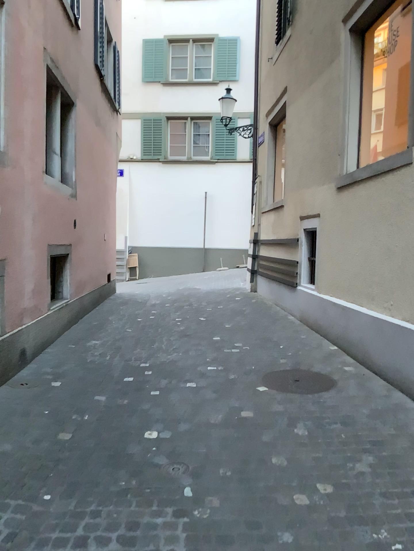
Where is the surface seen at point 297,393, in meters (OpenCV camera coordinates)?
(0.79, 1.07, 3.94)

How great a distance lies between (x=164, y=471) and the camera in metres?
2.72

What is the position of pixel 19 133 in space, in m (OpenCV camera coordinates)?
(-1.74, -1.27, 4.28)

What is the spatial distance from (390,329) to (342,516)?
7.88 feet

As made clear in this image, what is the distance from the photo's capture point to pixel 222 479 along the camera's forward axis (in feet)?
8.60

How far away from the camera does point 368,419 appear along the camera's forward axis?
3.40 metres

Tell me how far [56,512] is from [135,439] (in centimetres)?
87

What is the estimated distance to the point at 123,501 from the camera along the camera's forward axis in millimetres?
2412

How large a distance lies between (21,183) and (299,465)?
133 inches

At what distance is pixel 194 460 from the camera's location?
112 inches

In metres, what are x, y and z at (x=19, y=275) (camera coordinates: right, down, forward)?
(-1.75, 0.06, 4.29)

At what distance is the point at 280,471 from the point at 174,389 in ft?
5.17

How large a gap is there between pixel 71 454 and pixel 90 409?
73 cm

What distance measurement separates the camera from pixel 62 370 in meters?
4.53

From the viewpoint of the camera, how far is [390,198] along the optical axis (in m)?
4.44

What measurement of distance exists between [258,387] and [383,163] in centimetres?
249

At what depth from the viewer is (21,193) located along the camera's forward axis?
14.0 ft

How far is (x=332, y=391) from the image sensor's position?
3963 mm
